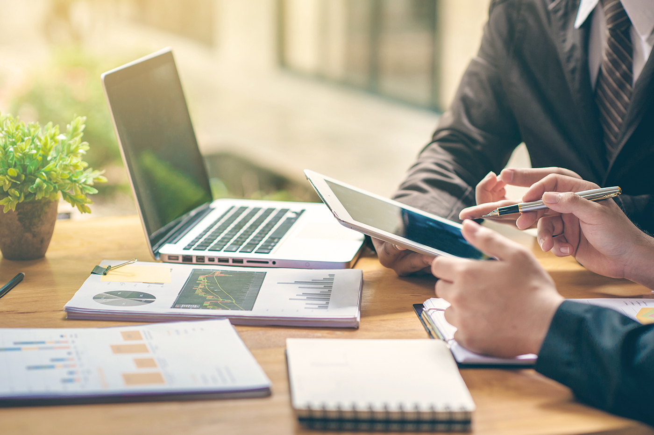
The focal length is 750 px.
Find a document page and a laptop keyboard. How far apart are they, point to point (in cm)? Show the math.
Document page: at (227, 295), depth ≈ 69.6 cm
Laptop keyboard: at (245, 236), depth ≈ 82.4 cm
Offset across the image ≈ 5.2 cm
Depth offset = 82.4 - 69.6 = 12.8 cm
Straight-line distance = sqrt(offset across the image^2 + depth offset^2) = sqrt(5.2^2 + 12.8^2) = 13.8 cm
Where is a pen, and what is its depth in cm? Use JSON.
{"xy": [543, 207], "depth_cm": 75.2}
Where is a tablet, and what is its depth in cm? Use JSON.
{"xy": [392, 220], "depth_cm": 75.0}
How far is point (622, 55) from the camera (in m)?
0.885
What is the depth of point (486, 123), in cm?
98.9
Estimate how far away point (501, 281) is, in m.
0.605
